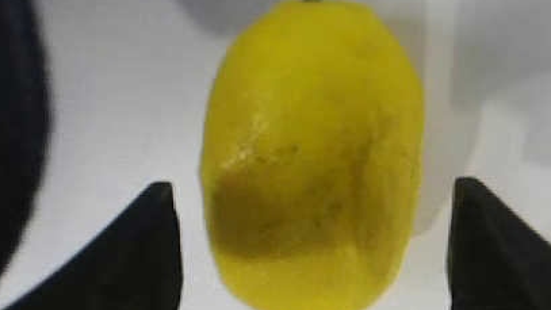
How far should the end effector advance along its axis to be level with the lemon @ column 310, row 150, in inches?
roughly 0.6 in
